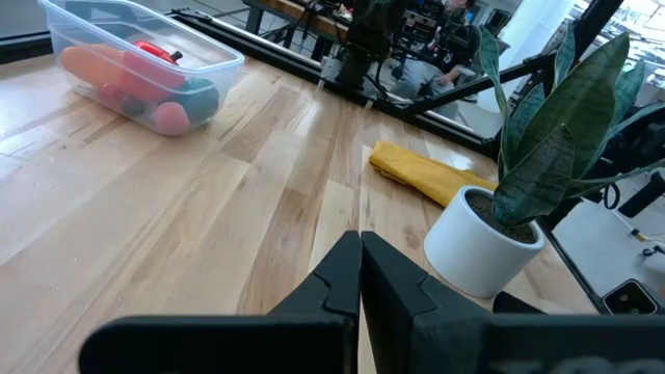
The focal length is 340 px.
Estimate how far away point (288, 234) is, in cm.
30.4
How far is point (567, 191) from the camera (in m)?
0.283
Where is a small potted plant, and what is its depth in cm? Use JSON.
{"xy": [485, 238], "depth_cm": 30.7}
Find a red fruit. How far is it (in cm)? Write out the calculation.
Position in the image: (171, 121)
Edge pixels: (168, 101), (174, 134)
Size in the image = √((174 - 168)² + (134 - 101)²) = 34 px
Real size ≈ 3.5 cm
Depth = focal length × real size / size in the image = 340 × 3.5 / 34 = 35.0 cm
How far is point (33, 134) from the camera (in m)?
0.277
